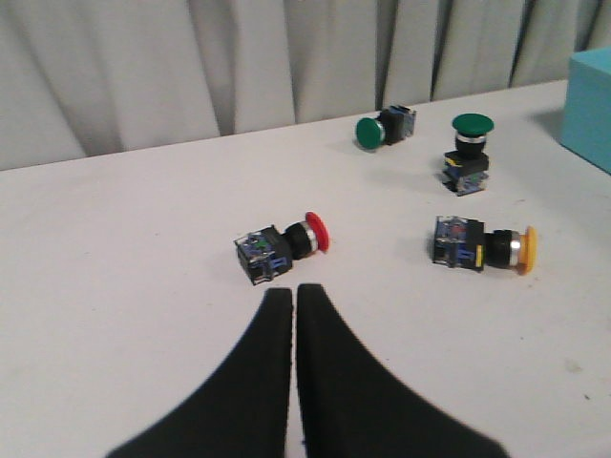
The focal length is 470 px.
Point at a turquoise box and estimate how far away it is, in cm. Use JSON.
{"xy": [586, 126], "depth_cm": 50.8}
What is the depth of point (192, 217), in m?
0.495
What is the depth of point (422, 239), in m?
0.433
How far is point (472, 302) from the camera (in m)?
0.367
